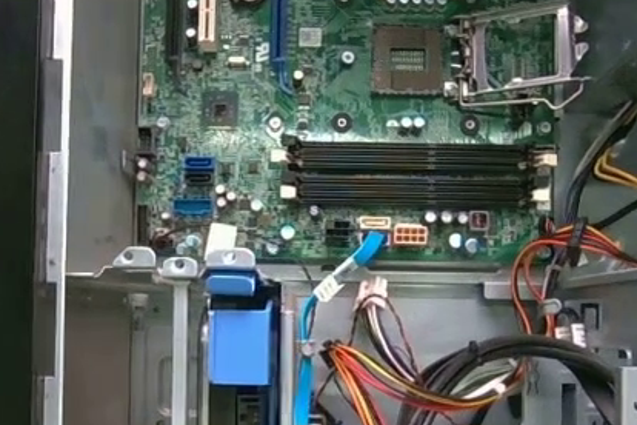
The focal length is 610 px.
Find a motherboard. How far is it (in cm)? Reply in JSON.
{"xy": [350, 82], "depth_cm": 36.2}
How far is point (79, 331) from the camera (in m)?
0.286
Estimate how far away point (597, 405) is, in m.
0.258
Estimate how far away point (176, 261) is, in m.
0.218
